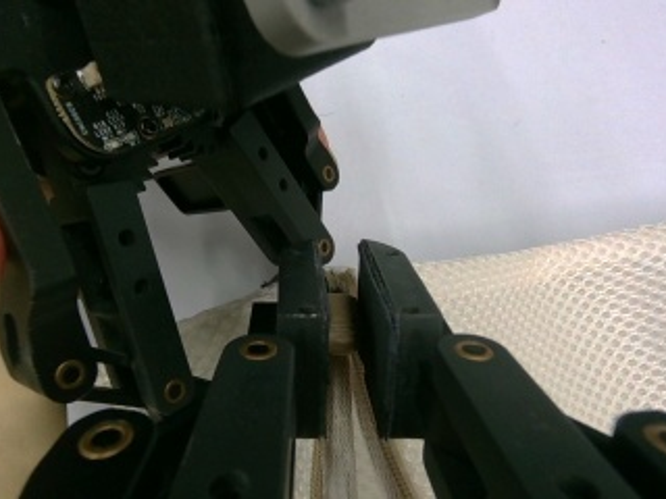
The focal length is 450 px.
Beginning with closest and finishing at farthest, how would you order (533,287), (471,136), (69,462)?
(69,462)
(533,287)
(471,136)

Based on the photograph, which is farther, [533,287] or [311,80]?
[311,80]

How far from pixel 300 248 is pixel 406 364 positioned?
44 millimetres

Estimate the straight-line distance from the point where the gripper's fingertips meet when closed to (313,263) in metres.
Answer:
0.006

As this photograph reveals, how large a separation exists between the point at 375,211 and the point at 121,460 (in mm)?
145

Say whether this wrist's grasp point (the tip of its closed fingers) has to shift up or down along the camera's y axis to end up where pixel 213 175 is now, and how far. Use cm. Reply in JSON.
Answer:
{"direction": "up", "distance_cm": 2.5}

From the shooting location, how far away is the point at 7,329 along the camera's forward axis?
7.3 cm

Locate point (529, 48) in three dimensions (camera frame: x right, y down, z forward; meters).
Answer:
(0.094, -0.096, 0.223)

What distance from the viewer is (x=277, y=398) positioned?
2.80 inches

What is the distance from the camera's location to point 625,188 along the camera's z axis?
20.2cm

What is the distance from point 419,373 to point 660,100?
8.10 inches

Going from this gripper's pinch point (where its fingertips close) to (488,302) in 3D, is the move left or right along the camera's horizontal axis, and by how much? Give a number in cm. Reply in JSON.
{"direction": "right", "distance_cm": 5.5}

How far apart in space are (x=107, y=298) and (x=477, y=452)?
0.07m

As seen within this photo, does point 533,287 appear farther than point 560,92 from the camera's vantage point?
No

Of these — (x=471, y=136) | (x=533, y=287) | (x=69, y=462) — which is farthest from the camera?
(x=471, y=136)

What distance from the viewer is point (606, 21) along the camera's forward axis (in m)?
0.23

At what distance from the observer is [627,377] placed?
0.17 meters

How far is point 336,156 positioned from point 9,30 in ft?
0.46

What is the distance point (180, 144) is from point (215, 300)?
0.306 feet

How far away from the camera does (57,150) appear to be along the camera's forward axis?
72 mm

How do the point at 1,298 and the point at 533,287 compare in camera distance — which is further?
the point at 533,287

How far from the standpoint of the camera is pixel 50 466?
0.195 ft

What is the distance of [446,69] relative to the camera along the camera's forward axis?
216 mm

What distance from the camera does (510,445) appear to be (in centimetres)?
6.2

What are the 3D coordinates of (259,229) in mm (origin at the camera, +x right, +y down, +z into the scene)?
(-21, -6, 126)

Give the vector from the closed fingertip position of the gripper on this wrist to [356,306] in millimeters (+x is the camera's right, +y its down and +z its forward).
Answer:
(6, 8, 6)

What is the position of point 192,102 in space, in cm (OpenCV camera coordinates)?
(-2.0, -2.1, 6.4)
